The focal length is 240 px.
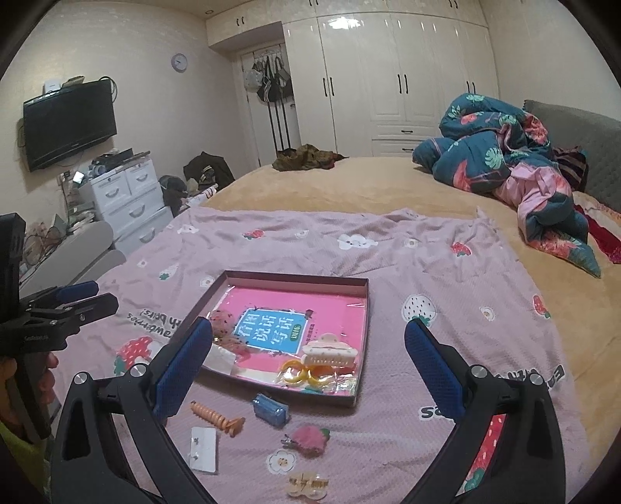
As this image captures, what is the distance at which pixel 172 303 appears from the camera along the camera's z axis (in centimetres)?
45.7

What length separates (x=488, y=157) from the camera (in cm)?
71.2

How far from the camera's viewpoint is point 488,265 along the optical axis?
0.419 m

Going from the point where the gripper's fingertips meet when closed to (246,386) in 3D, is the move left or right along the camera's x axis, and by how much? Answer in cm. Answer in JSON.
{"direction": "left", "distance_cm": 8.7}

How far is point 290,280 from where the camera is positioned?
1.517 ft

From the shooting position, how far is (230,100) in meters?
2.637

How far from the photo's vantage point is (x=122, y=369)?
0.303 meters

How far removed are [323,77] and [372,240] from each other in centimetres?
236.0

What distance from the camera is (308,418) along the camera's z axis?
0.250 meters

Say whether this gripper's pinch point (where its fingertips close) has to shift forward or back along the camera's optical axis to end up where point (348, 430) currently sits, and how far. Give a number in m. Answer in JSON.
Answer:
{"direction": "forward", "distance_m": 0.098}

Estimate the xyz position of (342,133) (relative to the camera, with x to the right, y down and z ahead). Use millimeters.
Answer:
(366, -1324, 2348)

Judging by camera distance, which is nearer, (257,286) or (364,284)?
(364,284)

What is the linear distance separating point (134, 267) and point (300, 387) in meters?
0.622

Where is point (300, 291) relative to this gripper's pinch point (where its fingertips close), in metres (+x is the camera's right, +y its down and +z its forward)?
(-0.017, 0.036, 0.334)

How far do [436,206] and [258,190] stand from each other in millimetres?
807

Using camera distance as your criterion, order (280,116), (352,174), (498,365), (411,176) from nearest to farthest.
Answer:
(498,365) < (411,176) < (352,174) < (280,116)

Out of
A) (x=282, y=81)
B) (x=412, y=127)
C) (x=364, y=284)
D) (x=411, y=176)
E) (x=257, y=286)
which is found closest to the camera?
(x=364, y=284)

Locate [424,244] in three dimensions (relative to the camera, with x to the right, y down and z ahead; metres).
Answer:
(0.282, -0.026, 0.531)

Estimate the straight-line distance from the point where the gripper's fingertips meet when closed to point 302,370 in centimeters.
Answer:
21.1

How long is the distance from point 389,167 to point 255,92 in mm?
2612

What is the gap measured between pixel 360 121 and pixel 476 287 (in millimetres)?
2387

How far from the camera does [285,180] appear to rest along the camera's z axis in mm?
1218

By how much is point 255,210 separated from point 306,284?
0.533m

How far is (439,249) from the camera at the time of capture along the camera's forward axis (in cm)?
48.7

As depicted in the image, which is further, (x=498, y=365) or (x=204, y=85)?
(x=204, y=85)

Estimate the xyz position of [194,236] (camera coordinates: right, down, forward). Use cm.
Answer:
(-36.9, -6.0, 70.9)

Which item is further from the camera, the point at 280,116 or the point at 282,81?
the point at 280,116
